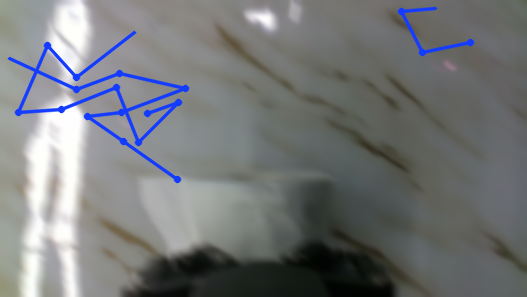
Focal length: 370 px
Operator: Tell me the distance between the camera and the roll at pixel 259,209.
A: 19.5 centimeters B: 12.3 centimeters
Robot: A: 19.5 centimeters
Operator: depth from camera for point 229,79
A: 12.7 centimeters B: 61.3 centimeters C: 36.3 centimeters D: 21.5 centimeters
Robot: C: 36.3 centimeters
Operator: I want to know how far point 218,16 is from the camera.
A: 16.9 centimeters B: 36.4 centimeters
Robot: B: 36.4 centimeters
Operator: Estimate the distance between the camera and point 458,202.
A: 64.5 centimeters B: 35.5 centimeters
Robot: B: 35.5 centimeters
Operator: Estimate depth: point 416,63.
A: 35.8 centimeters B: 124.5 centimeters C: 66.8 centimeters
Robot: A: 35.8 centimeters
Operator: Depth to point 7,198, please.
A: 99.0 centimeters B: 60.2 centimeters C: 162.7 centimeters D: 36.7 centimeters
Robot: D: 36.7 centimeters
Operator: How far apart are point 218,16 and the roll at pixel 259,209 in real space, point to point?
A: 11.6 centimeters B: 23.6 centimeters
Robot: B: 23.6 centimeters
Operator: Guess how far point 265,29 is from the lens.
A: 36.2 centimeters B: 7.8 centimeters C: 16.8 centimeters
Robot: A: 36.2 centimeters
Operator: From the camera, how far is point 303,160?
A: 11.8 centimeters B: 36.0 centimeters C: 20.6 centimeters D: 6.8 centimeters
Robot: B: 36.0 centimeters
